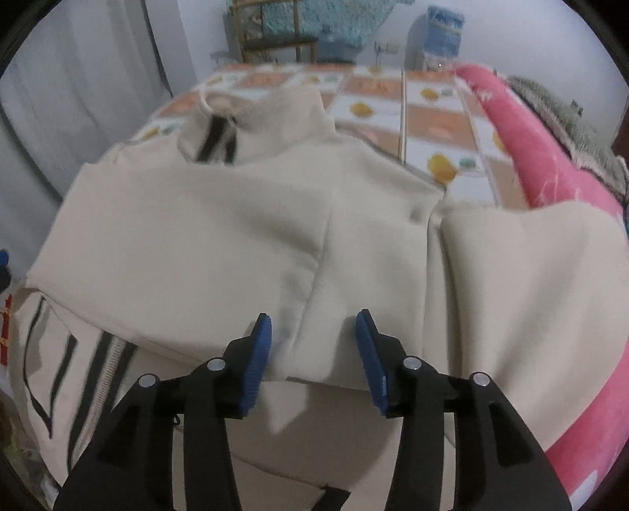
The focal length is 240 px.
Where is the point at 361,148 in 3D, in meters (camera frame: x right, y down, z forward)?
(0.046, -0.106, 0.213)

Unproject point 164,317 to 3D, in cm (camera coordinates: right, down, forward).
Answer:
(-10.0, 3.9, 14.0)

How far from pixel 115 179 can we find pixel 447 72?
61.8 centimetres

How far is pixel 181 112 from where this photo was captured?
0.311 metres

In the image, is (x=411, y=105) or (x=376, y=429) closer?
(x=376, y=429)

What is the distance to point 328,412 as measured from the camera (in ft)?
0.383

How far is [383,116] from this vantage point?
27.7cm

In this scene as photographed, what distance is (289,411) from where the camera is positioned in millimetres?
116

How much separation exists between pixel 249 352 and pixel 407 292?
4.13 inches

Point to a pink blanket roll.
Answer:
(550, 173)

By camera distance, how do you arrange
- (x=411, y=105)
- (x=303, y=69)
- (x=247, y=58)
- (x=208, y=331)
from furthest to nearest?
(x=247, y=58) → (x=303, y=69) → (x=411, y=105) → (x=208, y=331)

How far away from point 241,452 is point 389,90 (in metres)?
0.473

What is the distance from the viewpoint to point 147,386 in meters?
0.061

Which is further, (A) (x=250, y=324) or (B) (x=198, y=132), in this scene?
(B) (x=198, y=132)

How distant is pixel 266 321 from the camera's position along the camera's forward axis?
11.4cm

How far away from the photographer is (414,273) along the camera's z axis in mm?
152

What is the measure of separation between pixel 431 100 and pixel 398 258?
12.57 inches

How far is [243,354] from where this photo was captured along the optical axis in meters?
0.085
